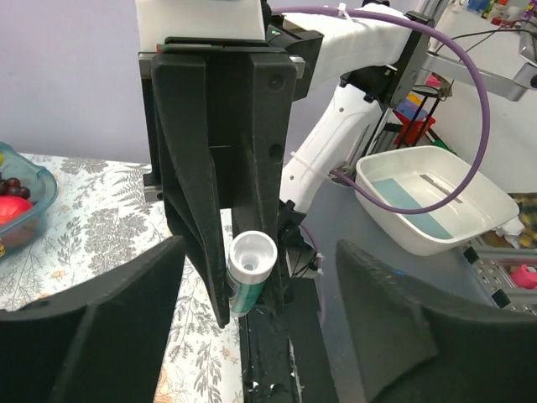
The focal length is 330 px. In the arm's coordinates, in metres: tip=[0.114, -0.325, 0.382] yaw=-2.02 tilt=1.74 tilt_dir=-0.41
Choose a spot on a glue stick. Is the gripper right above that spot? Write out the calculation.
Glue stick: pixel (252, 258)
Spot straight below the gripper: (258, 244)
Gap right in the picture ≈ -0.004 m
Gap up in the picture ≈ -0.011 m
Picture right, in the arm's axes = (cos(yaw), sin(yaw)) = (cos(-2.02), sin(-2.02)) = (-0.434, -0.901)
Picture up, in the arm's axes = (-sin(yaw), cos(yaw)) = (0.901, -0.434)
Move = gap right * picture right + gap up * picture up = -0.004 * (-0.434, -0.901) + (-0.011) * (0.901, -0.434) = (-0.008, 0.008) m
New position = tip + move = (0.114, -0.325) + (-0.008, 0.008) = (0.106, -0.317) m
Length of the move = sqrt((-0.008)^2 + 0.008^2) = 0.011 m
Lined up (within 0.02 m)? 0.011 < 0.02, so yes
